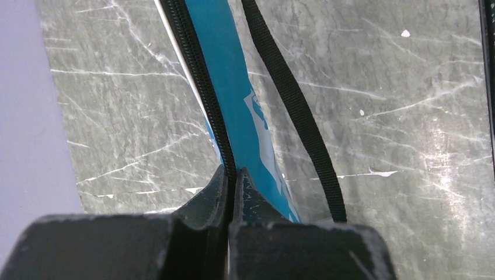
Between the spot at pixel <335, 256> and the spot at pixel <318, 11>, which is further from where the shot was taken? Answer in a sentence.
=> Comparing how far the spot at pixel <318, 11> and the spot at pixel <335, 256> are from the camera, the farther is the spot at pixel <318, 11>.
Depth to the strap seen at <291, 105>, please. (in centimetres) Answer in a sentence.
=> The depth of the strap seen at <291, 105> is 37.0cm.
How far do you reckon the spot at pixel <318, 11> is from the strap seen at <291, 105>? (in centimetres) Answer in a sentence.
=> A string stretched from the spot at pixel <318, 11> to the strap seen at <291, 105> would measure 13.0cm.
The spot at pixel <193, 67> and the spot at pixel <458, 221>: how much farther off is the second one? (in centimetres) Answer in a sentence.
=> Along the optical axis, the spot at pixel <458, 221> is offset behind the spot at pixel <193, 67> by 20.4cm.
